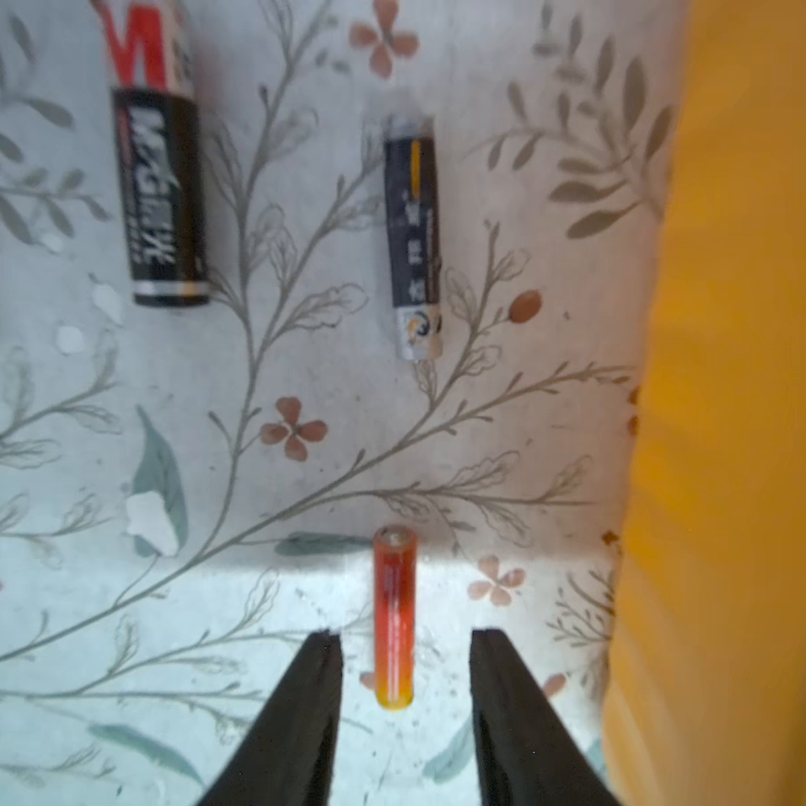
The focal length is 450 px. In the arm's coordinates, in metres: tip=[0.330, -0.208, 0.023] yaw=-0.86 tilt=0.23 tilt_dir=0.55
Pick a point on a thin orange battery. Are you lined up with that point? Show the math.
Thin orange battery: at (393, 618)
Going straight down, the gripper lands at: (416, 593)
Error right in the picture ≈ -0.006 m
Error up in the picture ≈ -0.002 m
Picture right, in the arm's axes = (cos(yaw), sin(yaw)) = (cos(-0.86), sin(-0.86)) = (0.652, -0.758)
Picture up, in the arm's axes = (-sin(yaw), cos(yaw)) = (0.758, 0.652)
Move = error right × picture right + error up × picture up = -0.006 × (0.652, -0.758) + (-0.002) × (0.758, 0.652) = (-0.005, 0.003) m
New position = tip + move = (0.330, -0.208) + (-0.005, 0.003) = (0.325, -0.205) m
Distance to move = √((-0.005)² + 0.003²) = 0.006 m
Lined up (within 0.02 m)? 0.006 < 0.02, so yes
